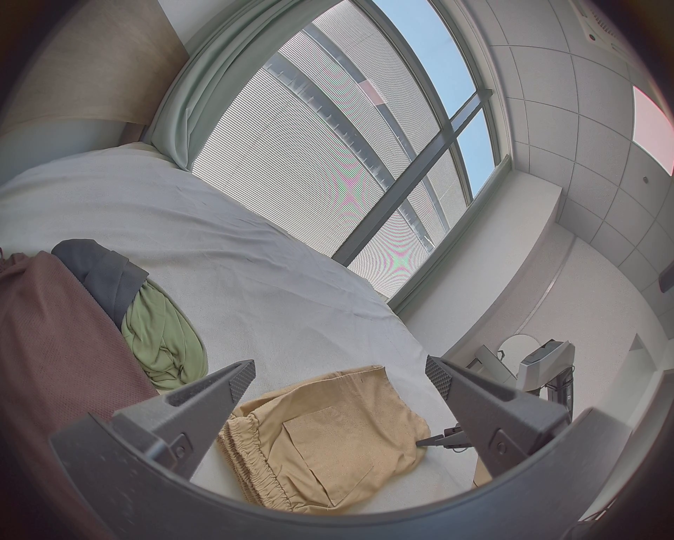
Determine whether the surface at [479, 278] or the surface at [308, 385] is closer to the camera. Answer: The surface at [308, 385] is nearer.
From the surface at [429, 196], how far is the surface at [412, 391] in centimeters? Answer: It comes to 171.9 cm.
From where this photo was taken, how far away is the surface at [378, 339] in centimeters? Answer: Looks like 73.5 cm.
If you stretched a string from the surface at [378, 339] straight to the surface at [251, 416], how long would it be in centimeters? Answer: approx 66.3 cm
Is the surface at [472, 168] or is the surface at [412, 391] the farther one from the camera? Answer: the surface at [472, 168]
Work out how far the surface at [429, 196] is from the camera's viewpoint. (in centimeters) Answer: About 162.5 cm.
